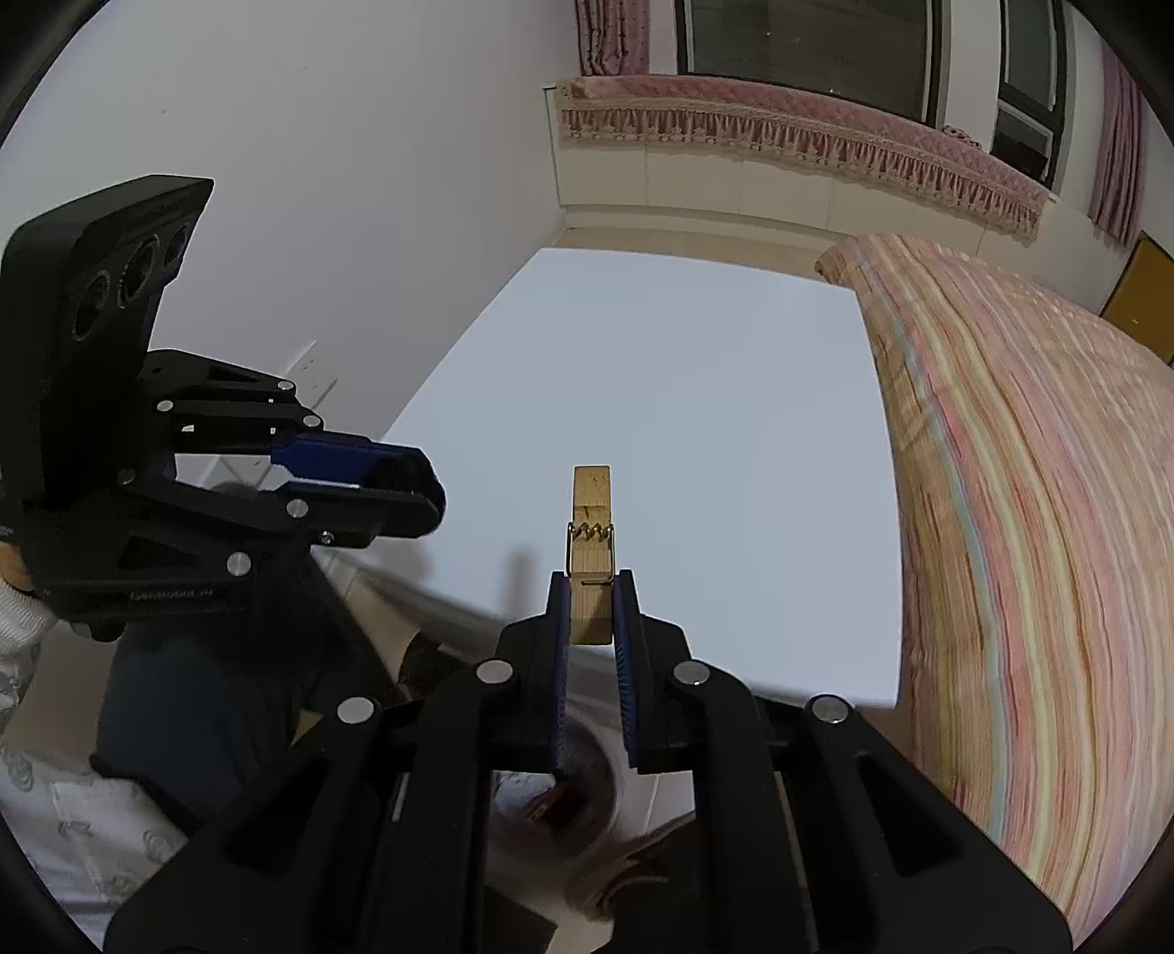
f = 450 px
Input: checking depth order, the wooden clothespin at <591, 544> or the bin at <580, 793> nearer the camera?
Output: The wooden clothespin is nearer.
Input: Does the wooden clothespin at <591, 544> have a width larger than 3cm?
Output: No
Input: how far is the bin at <580, 793> from the wooden clothespin at <591, 544> in real life
Output: Roughly 56.6cm.
